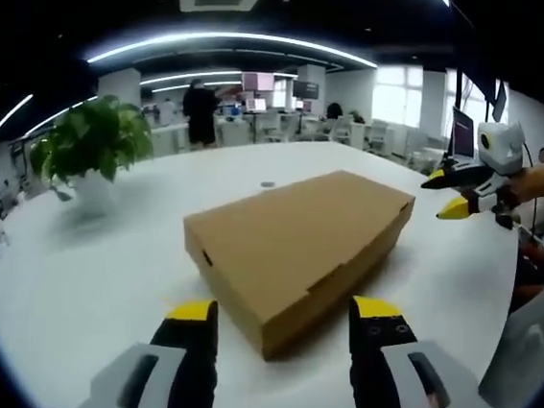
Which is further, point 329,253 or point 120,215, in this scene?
point 120,215

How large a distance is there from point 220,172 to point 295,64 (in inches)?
257.79

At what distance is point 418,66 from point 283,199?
5.744 metres

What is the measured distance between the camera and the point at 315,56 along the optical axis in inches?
180.19

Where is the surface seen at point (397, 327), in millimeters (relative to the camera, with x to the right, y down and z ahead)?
(55, 55, 64)

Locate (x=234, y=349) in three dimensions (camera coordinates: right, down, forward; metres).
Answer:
(-0.040, 0.144, 0.161)

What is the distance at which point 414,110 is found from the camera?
367.0cm

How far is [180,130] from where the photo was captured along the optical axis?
286.9cm

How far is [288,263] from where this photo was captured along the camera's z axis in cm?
15.4

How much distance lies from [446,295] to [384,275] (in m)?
0.112

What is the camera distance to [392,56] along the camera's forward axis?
3351 millimetres

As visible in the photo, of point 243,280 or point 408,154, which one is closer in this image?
point 243,280

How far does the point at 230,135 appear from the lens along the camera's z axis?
9.552ft

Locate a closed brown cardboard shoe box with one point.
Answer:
(295, 242)

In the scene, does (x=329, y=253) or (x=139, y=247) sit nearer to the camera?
(x=329, y=253)

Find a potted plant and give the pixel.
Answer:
(89, 156)

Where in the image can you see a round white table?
[56,300]

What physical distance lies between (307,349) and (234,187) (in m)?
0.431

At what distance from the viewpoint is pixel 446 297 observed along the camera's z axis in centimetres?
18.6

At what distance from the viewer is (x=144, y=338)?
15.5cm
